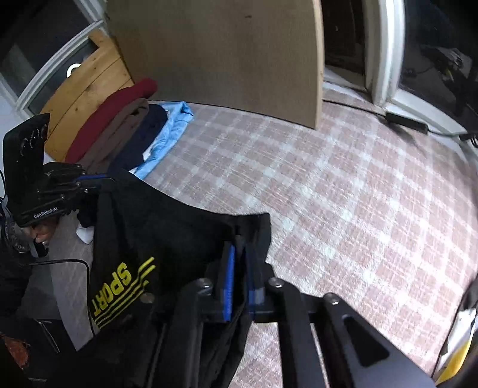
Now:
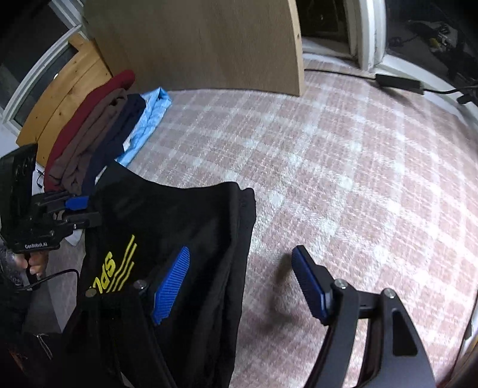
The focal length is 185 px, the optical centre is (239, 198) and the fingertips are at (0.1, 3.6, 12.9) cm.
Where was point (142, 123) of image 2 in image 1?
[164, 135]
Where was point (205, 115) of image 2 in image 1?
[226, 136]
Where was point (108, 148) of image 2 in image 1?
[129, 156]
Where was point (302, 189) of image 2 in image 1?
[310, 219]
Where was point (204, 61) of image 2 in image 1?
[231, 83]
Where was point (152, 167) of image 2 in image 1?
[174, 181]
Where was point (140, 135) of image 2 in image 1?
[162, 147]
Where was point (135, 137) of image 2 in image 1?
[157, 148]
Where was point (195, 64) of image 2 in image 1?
[221, 83]
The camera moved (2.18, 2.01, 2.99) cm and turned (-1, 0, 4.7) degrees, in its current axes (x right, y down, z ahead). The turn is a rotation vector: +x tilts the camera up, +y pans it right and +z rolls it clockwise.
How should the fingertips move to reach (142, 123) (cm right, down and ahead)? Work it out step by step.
In image 1: (164, 135)
Lens distortion: too large to triangulate
Depth by eye: about 25.3 cm
Right of the camera: about -15.7 cm
Down from the camera: about -12.2 cm
Offset = (right, down, depth) - fingertips = (-15.7, -12.2, 25.3) - (0.1, 3.6, 12.9) = (-15.8, -15.8, 12.4) cm
Is that point where the fingertips would close? no
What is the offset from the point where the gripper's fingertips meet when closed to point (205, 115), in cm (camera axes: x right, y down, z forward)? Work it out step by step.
In image 1: (226, 136)
Lens distortion: too large to triangulate
Depth by eye: about 24.6 cm
Right of the camera: about -5.0 cm
Down from the camera: about -12.0 cm
Offset = (right, down, depth) - fingertips = (-5.0, -12.0, 24.6) - (0.1, 3.6, 12.9) = (-5.1, -15.6, 11.7) cm
Is that point where the fingertips would close? no
